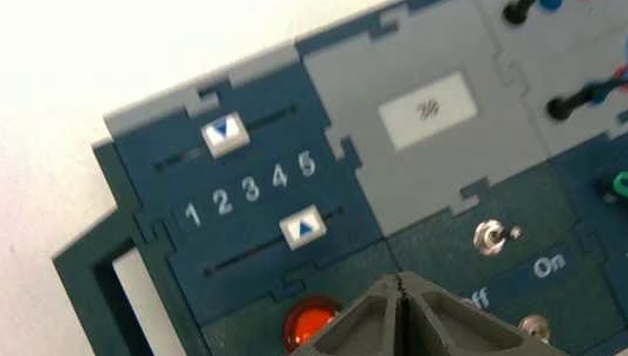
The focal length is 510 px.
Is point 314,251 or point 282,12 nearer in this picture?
point 314,251

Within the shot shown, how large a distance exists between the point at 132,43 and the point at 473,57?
220 mm

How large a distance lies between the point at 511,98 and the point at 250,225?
0.151 metres

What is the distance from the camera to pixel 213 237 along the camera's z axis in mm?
252

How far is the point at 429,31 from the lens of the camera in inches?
10.61

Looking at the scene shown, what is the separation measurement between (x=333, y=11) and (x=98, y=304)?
0.773 feet

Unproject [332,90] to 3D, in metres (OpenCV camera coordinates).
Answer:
(0.010, -0.044, 0.264)

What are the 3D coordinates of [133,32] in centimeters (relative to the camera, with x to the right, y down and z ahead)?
(-11.6, -9.4, 35.3)

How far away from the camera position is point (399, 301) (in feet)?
0.379

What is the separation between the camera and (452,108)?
26.5 centimetres

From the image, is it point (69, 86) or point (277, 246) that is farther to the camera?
point (69, 86)

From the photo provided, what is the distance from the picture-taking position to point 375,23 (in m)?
0.269

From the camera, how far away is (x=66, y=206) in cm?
33.8

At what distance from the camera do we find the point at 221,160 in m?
0.257

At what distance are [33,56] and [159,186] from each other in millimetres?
163

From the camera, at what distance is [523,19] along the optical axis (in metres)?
0.269

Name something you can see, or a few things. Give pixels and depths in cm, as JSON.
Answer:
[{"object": "top slider", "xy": [226, 135], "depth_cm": 24.3}, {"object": "bottom slider", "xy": [305, 228], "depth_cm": 24.0}]
